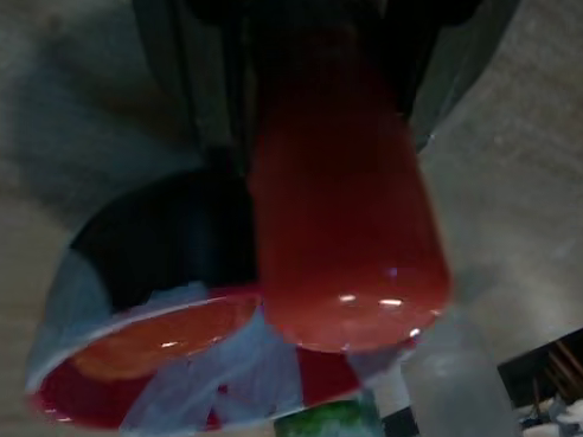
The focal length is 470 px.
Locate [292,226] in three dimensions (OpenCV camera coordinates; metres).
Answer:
(0.000, 0.001, 0.067)

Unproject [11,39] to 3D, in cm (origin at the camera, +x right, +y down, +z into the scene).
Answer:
(-7.1, -4.6, 11.7)

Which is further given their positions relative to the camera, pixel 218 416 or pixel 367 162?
pixel 218 416

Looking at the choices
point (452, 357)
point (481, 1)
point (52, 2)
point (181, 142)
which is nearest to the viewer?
point (481, 1)

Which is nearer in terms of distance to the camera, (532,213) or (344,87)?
(344,87)

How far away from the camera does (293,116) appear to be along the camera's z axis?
2.83 inches

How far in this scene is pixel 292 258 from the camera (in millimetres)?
66

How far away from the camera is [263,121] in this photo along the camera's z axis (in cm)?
7.5

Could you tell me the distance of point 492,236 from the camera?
0.269 meters

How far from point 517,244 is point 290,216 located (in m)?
0.256

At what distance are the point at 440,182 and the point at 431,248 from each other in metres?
0.153

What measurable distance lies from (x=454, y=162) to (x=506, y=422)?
188 mm

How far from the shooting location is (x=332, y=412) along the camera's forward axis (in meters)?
0.261

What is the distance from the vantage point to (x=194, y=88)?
0.226ft

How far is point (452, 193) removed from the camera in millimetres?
224

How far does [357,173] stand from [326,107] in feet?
0.038

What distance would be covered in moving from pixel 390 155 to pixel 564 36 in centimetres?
12.6

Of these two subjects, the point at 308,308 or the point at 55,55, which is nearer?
the point at 308,308

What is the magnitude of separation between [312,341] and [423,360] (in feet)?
0.893

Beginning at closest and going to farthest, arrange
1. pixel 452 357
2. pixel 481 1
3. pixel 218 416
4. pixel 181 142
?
pixel 481 1, pixel 181 142, pixel 218 416, pixel 452 357

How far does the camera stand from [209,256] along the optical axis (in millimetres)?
118

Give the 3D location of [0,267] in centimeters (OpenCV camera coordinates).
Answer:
(-12.5, 2.1, 19.3)

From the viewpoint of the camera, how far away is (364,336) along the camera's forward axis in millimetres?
71
